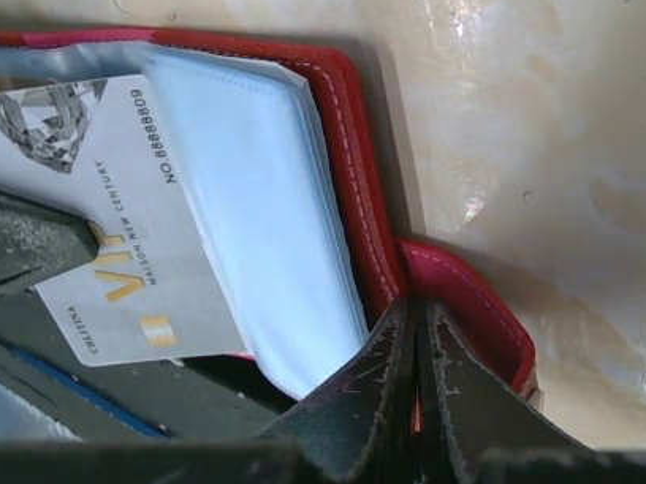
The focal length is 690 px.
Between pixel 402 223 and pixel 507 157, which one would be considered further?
pixel 402 223

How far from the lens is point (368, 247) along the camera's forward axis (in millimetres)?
139

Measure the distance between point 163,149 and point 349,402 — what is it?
0.096 meters

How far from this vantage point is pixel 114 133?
0.167m

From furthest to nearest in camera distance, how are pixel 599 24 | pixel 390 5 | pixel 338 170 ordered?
pixel 338 170 > pixel 390 5 > pixel 599 24

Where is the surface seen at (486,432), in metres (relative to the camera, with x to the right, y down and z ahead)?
(0.019, 0.021, 0.076)

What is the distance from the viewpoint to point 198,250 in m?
0.182

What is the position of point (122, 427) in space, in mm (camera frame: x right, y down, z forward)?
(-89, 85, 336)

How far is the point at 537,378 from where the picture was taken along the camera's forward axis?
14.1 cm

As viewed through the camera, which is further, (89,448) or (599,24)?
(599,24)

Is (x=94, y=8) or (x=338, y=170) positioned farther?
(x=94, y=8)

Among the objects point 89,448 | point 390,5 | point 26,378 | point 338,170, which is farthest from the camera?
point 26,378

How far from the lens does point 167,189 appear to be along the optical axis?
0.566ft

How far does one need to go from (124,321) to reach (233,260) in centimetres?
5.3

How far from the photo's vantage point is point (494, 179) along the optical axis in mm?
118

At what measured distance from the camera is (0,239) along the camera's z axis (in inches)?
7.32

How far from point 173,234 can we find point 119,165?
0.022 metres

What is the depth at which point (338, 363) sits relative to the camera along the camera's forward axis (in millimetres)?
162

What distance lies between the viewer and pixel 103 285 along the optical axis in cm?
20.0

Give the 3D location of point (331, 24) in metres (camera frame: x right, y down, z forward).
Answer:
(0.002, -0.039, 0.122)

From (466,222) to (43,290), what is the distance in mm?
130

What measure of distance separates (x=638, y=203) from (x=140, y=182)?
0.389 ft

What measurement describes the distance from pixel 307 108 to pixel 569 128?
4.8 centimetres
